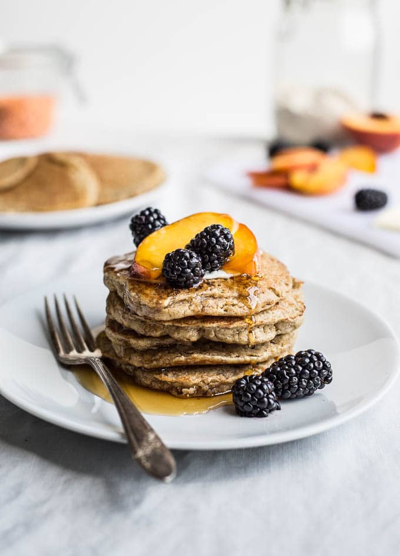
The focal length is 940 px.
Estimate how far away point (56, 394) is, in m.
0.419
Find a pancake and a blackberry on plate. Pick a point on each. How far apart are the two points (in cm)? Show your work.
Pancake: pixel (212, 325), depth ≈ 42.8 cm
Blackberry on plate: pixel (299, 374), depth ≈ 41.7 cm
Difference in the image plane ≈ 4.4 cm
Depth difference = 42.8 - 41.7 = 1.1 cm
Straight-line distance = √(difference in the image plane² + depth difference²) = √(4.4² + 1.1²) = 4.5 cm
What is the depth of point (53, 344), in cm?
46.4
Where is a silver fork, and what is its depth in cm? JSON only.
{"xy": [124, 406], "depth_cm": 39.6}
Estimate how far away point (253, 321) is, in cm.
43.3
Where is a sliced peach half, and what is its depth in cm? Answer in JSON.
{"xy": [173, 242], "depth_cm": 45.0}
